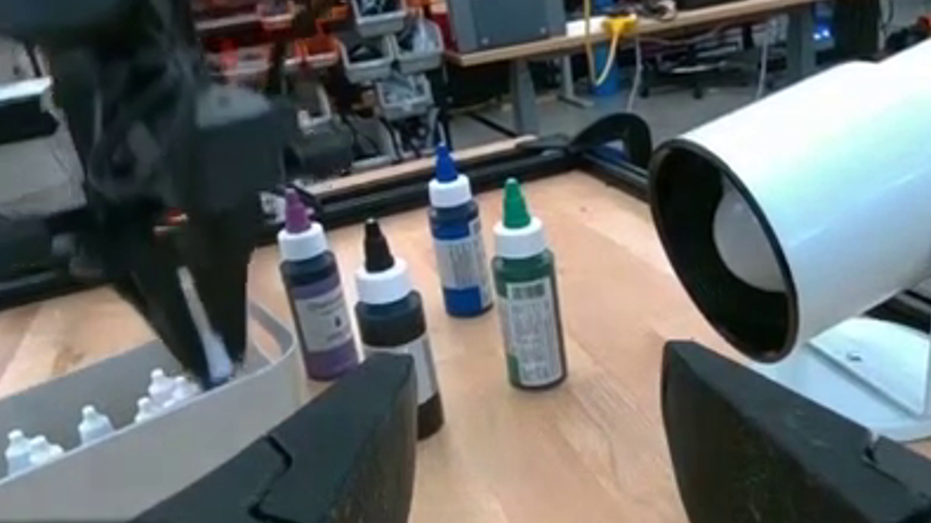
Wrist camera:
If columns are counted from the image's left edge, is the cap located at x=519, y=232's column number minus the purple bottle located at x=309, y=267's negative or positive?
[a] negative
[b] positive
[b]
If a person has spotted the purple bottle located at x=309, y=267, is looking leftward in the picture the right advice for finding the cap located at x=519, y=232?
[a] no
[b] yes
[a]
